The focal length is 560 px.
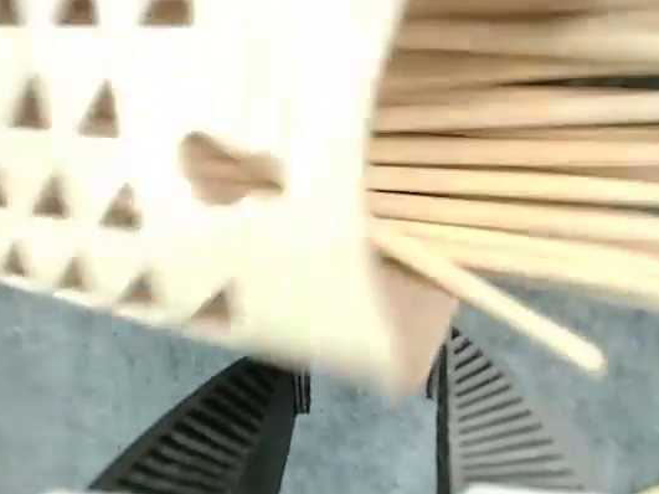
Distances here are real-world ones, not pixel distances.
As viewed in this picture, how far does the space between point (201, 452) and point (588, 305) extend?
4.79 inches

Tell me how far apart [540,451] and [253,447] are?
0.04m

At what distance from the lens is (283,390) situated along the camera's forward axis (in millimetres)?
115

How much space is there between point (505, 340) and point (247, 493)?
0.349 feet

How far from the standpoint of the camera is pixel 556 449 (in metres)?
0.09

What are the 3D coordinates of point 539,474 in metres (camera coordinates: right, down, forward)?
(0.030, 0.032, 0.081)

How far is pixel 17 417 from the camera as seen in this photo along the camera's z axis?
236 mm

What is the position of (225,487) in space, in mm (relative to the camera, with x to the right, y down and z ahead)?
(-15, 36, 83)

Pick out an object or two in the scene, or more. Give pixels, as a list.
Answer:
- basket (119, 145)

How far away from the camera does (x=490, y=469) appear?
0.270 feet

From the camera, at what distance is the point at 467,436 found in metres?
0.09

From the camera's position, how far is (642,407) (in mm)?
168

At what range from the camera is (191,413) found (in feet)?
0.32

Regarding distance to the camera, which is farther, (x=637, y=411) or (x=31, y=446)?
(x=31, y=446)

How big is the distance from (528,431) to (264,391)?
0.05 metres

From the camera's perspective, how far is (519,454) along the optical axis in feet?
0.28
